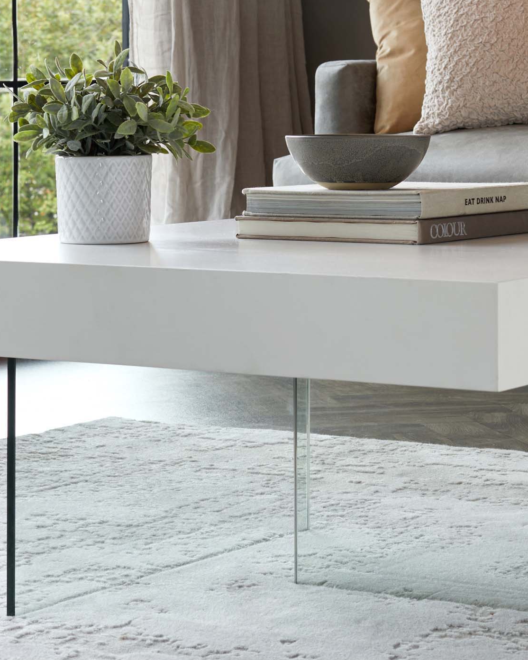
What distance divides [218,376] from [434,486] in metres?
0.33

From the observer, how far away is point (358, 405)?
1936 millimetres

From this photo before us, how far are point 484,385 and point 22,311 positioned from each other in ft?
1.80

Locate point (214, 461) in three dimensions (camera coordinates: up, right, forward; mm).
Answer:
(-175, -66, 2001)

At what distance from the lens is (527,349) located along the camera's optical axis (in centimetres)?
136

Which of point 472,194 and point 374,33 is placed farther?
point 374,33

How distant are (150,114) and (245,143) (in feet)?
9.99

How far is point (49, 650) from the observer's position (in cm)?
169

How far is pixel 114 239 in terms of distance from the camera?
184 centimetres

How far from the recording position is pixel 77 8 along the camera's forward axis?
5106mm

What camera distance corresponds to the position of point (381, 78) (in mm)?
4034

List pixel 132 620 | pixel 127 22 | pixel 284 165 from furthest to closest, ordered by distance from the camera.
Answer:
pixel 127 22 > pixel 284 165 > pixel 132 620

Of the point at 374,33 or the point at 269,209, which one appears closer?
the point at 269,209

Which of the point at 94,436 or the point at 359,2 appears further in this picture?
the point at 359,2

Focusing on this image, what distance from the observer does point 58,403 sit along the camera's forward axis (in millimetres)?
1831

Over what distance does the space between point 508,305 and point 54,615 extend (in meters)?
0.78

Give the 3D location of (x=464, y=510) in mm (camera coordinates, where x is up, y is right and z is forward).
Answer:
(-228, 255, 1911)

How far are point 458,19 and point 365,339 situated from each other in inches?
102

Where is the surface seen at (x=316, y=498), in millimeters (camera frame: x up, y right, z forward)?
(-225, 70, 2007)

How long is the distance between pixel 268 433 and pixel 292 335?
2.08ft

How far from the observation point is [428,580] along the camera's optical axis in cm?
192

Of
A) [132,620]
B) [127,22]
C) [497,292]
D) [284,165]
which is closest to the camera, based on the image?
[497,292]

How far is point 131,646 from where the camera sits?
1.71m
